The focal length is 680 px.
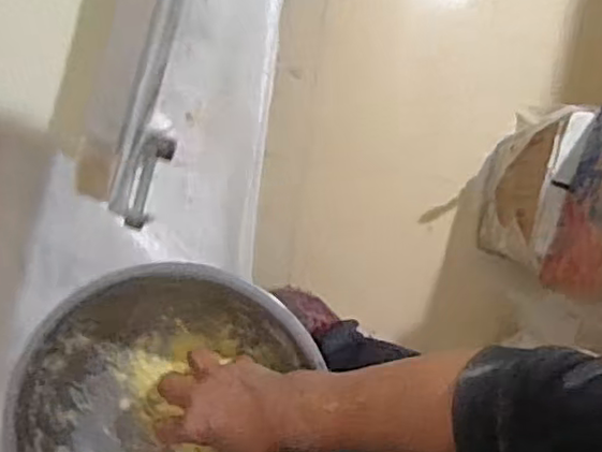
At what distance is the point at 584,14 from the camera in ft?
4.514

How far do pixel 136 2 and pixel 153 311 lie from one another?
0.835 feet

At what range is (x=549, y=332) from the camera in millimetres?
1228

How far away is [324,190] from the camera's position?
1.256 meters

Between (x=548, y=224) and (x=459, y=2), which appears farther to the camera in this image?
(x=459, y=2)

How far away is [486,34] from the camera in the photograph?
1301 mm

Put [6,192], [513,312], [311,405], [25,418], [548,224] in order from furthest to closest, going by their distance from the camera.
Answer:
[513,312] > [548,224] > [6,192] > [25,418] > [311,405]

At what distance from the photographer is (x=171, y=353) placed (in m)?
0.617

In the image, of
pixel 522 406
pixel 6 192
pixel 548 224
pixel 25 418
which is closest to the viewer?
pixel 522 406

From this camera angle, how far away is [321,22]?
1.247 meters

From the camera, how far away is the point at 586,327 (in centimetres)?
120.9

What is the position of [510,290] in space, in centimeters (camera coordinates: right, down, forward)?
(38.3, 12.2, 125.6)

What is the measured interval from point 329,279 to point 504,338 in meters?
0.343

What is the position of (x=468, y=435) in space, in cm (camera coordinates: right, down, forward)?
(9.5, 11.9, 37.6)

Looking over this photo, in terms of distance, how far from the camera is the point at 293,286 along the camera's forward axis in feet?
4.066

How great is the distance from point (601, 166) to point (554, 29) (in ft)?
1.345

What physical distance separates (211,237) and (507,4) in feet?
2.651

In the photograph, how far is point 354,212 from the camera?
1261mm

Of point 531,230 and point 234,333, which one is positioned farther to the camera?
point 531,230

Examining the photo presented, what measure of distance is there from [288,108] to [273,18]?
0.456 m

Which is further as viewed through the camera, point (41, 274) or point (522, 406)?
point (41, 274)

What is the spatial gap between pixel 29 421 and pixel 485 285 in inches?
36.61

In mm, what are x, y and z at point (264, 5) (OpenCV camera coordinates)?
(-42, -238, 786)
